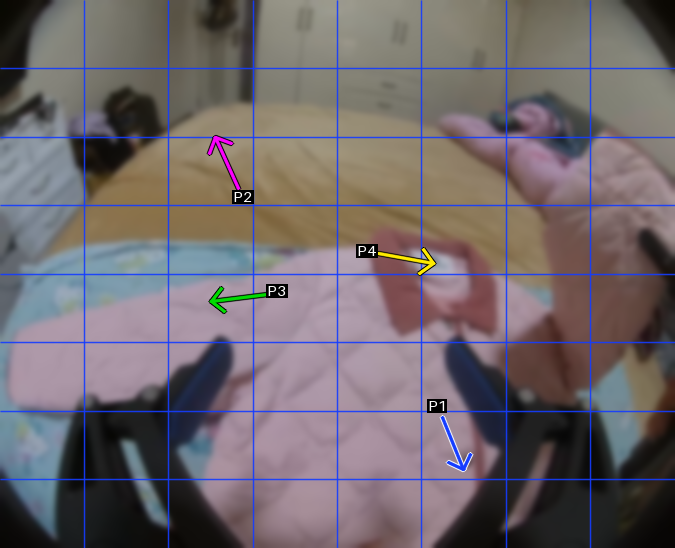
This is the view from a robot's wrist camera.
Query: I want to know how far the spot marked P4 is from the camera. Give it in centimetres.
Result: 42.1 centimeters
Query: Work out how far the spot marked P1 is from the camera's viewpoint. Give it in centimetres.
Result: 20.2 centimeters
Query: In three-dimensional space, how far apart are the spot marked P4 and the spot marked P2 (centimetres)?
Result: 83.6 centimeters
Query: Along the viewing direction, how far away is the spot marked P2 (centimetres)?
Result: 77.5 centimeters
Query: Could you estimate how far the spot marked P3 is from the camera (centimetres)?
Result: 29.7 centimeters
